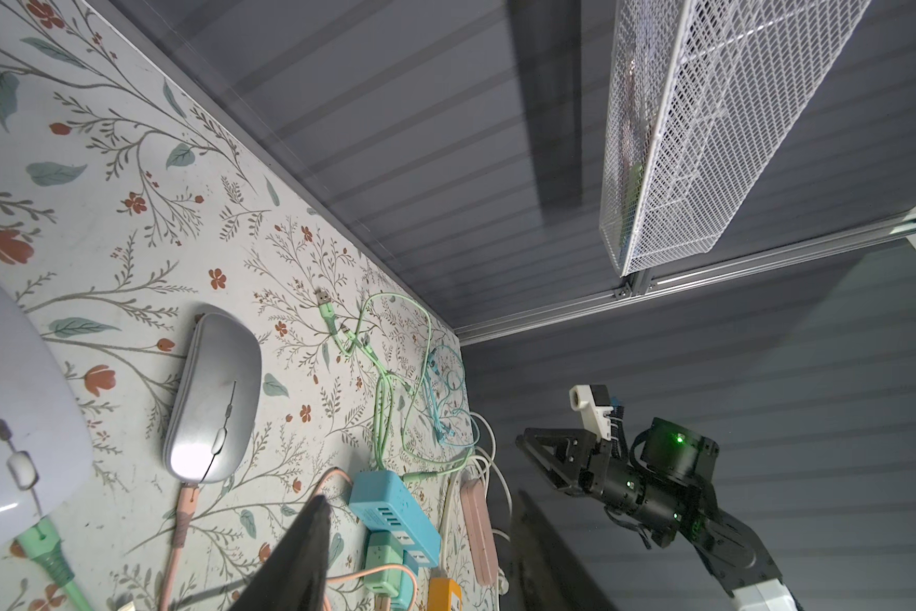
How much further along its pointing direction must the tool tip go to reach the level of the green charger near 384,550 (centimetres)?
15.6
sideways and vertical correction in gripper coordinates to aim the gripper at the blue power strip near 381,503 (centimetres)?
left by 3.5 and down by 22.5
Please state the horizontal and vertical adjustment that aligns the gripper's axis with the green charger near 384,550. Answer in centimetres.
left by 3.4 and down by 28.4
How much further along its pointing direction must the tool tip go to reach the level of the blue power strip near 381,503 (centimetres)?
16.5
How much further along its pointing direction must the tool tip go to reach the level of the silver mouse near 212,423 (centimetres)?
11.1
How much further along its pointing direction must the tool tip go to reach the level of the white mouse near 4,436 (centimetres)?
4.6
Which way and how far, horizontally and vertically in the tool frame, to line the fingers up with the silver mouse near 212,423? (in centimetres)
left by 13.5 and down by 7.7
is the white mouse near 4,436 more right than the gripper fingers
No
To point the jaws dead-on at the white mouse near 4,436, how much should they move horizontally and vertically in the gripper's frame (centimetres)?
left by 17.3 and down by 2.1
